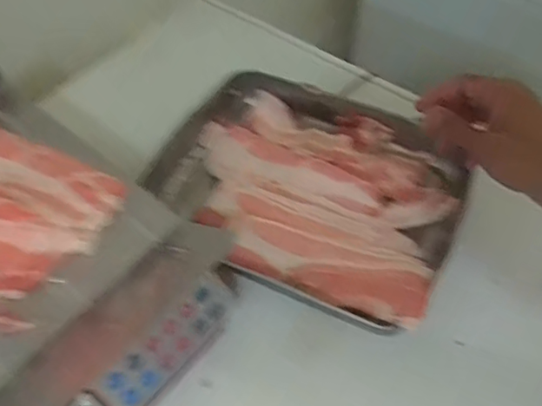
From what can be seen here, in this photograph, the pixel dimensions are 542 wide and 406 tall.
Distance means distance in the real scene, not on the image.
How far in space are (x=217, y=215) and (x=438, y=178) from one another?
241 mm

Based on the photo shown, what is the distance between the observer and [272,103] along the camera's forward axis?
63.4 cm

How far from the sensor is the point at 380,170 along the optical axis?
1.915ft

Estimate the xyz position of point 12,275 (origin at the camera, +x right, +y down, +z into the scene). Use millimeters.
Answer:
(-194, 54, 409)

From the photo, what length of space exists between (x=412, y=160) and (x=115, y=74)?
0.433m

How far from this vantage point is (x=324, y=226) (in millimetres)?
535

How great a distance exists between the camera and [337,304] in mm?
493

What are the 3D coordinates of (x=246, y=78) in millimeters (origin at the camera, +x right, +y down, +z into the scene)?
(-30, -149, 651)

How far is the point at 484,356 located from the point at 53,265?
15.00 inches

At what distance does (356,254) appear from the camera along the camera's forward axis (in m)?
0.516

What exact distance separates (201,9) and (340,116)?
263 millimetres

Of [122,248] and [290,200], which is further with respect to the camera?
[290,200]

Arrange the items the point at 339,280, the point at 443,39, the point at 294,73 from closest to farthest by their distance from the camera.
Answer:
the point at 339,280 → the point at 294,73 → the point at 443,39

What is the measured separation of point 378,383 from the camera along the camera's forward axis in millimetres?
479

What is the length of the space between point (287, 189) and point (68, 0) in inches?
16.60

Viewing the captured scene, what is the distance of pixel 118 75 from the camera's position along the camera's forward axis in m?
0.768

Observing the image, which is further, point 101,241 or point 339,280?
point 339,280

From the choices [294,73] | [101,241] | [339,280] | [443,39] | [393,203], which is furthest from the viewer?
[443,39]

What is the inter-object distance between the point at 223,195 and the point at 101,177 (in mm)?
146

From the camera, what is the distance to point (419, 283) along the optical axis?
47.8 cm

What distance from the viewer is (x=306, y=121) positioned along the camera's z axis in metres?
0.631

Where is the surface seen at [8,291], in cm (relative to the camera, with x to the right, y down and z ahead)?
(-19.6, 6.6, 40.7)
